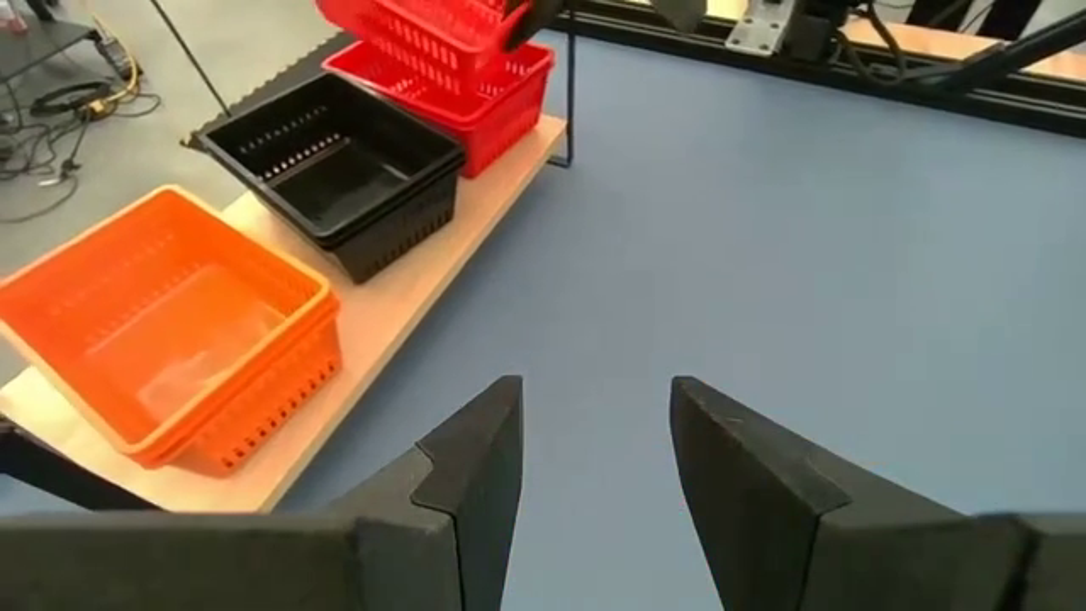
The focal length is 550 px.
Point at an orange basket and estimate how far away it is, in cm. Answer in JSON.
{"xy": [172, 321], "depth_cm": 34.6}
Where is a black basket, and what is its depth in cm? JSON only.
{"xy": [348, 167], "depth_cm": 44.1}
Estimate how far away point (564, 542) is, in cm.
30.9
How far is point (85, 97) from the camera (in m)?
2.314
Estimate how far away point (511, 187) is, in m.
0.435
